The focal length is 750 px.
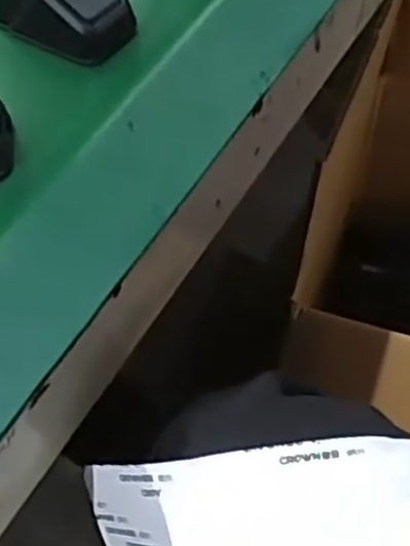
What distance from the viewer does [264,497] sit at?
253 millimetres

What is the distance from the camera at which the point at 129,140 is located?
0.349m

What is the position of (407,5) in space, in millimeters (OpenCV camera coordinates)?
(198, -258, 763)

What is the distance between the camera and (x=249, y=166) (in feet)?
1.299

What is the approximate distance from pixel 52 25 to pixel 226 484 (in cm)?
25.1

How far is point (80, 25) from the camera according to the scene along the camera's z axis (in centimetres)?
38.4

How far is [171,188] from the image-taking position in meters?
0.333

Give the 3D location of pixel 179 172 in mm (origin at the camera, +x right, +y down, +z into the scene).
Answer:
(-11, -44, 340)

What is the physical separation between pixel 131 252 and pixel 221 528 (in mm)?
122

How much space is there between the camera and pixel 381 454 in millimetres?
270

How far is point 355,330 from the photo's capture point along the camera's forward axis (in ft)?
2.208

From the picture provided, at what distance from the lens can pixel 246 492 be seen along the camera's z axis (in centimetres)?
25.5

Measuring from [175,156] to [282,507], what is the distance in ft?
0.549

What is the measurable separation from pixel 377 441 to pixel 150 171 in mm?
153

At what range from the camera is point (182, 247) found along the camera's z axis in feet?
1.160

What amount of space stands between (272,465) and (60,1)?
25.2 cm

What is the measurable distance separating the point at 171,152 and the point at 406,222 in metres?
0.717

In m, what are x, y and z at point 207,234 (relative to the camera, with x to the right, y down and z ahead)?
(0.001, -0.018, 0.363)
